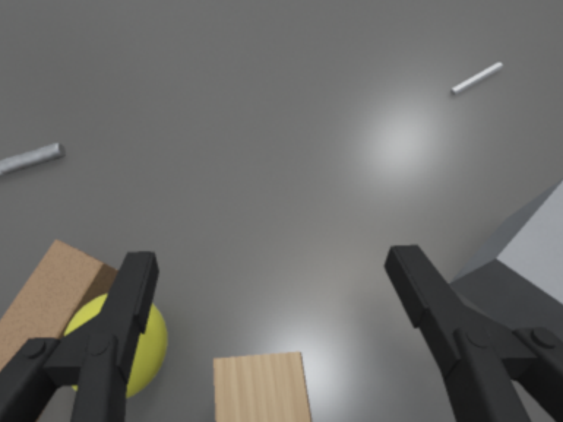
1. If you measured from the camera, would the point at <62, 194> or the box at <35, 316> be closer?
The box at <35, 316>.
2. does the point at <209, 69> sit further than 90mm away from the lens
Yes.
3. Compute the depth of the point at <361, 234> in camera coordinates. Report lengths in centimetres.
Somewhere near 15.9cm.
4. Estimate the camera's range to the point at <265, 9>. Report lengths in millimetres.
Estimated at 230mm.
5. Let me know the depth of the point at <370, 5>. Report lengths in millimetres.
I'd estimate 221mm.
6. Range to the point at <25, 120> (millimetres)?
Estimated at 207mm.
